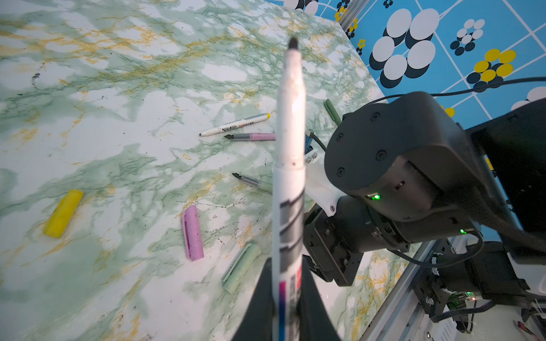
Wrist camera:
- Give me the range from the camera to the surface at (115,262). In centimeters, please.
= 18.7
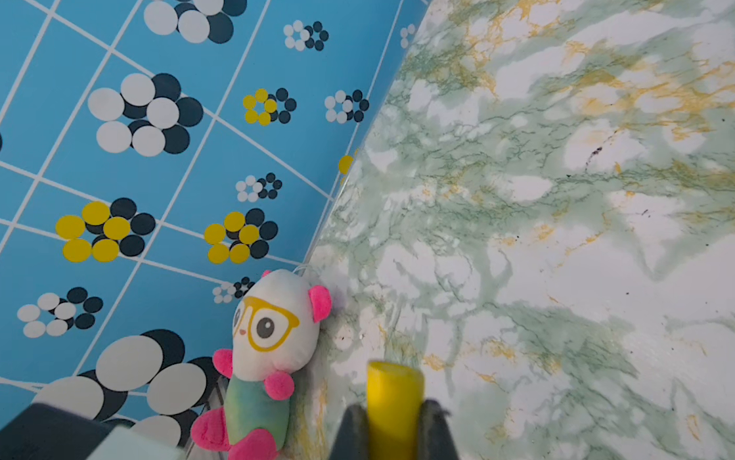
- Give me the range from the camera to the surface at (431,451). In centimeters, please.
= 7.7
